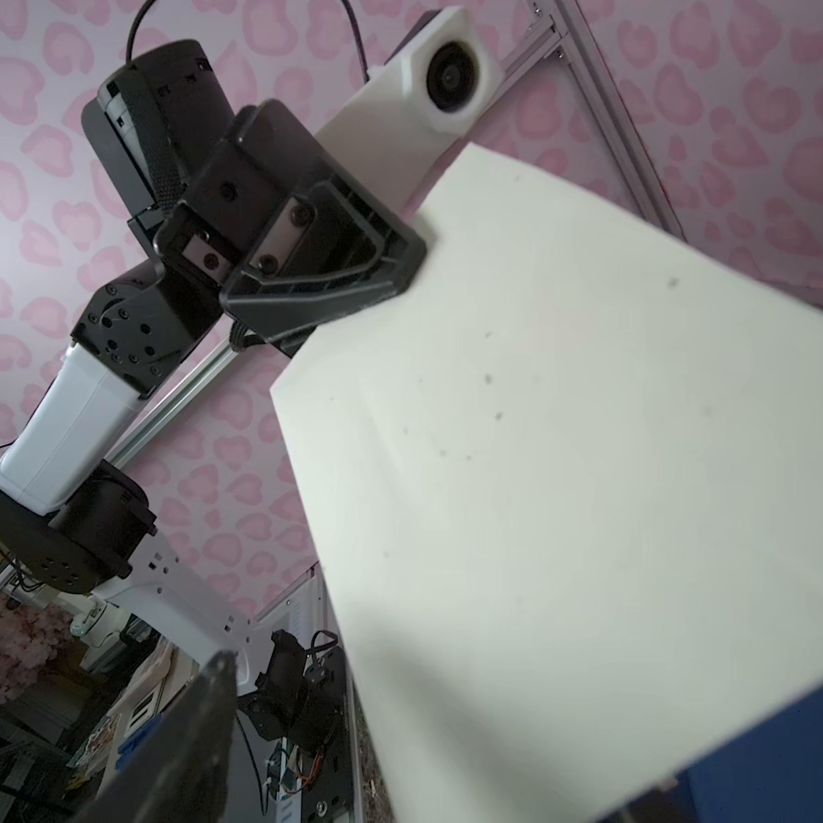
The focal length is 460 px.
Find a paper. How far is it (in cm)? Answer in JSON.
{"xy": [646, 492], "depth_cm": 5.9}
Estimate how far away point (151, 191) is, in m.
0.229
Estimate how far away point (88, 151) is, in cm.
62.1
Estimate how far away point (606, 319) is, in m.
0.074
